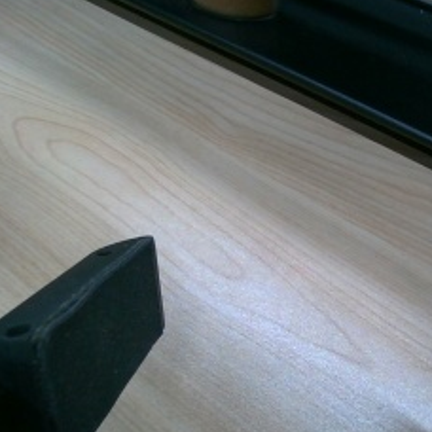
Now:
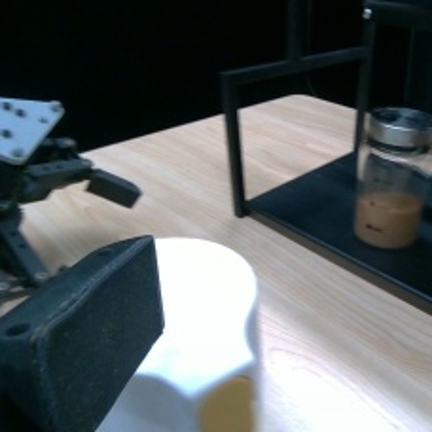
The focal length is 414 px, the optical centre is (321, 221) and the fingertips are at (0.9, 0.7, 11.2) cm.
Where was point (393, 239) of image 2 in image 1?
[238, 6]
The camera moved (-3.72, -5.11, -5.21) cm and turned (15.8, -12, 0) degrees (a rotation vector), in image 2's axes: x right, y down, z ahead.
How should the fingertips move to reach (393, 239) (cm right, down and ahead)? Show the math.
In image 1: (238, 6)
Lens distortion: small
Corrected for the turn = (238, 6) rotated by (-15.8, 12, 0) degrees = (330, 138)
Disparity in y = 138 - 239 = -101 px
Pixels from centre = 138 - 221 = -83 px
Depth = (focal length * move down - pixels from centre * move ahead) / disparity = (414 * (-5.11) - (-83) * (-5.21)) / (-101) = (-2115.54 - 432.43) / (-101) = -2547.97 / (-101) = 25.2 cm
Right of the camera = (x - centre x) * depth / focal length = (393 - 321) * 25.2 / 414 = 4.4 cm
Down from the camera = (y - centre y) * depth / focal length = (239 - 221) * 25.2 / 414 = 1.1 cm
Offset = (right, down, depth) - fingertips = (4.4, 1.1, 25.2) - (0.9, 0.7, 11.2) = (3.5, 0.4, 14.0) cm
Between the fingers? no
